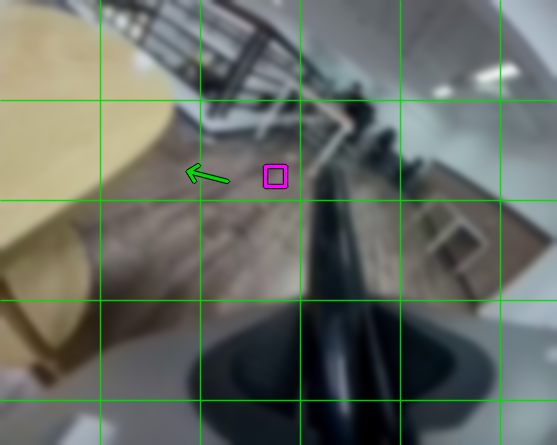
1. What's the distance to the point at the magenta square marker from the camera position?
1.85 metres
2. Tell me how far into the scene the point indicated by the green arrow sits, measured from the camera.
1.30 metres
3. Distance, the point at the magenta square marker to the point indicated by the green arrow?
0.77 metres
